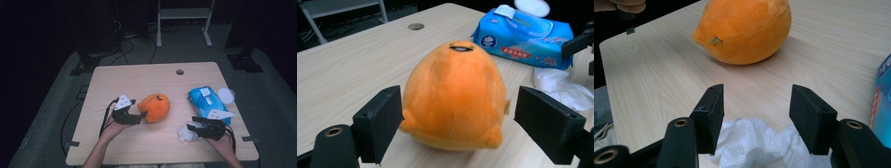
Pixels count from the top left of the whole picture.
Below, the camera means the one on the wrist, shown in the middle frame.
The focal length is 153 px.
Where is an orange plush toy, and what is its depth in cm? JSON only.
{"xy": [454, 92], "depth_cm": 14.1}
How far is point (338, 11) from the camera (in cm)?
164.5
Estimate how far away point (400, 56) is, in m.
0.344
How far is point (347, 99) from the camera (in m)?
0.252
